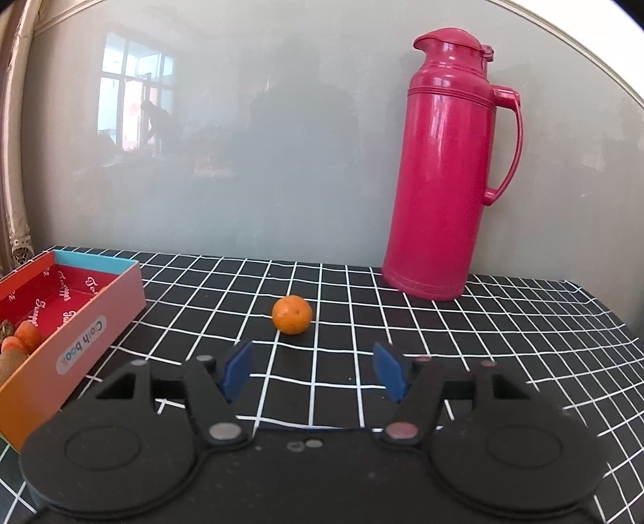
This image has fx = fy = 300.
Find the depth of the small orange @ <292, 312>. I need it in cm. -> 28.2
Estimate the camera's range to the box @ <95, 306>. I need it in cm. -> 21.3
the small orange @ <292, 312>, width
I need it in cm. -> 3.9
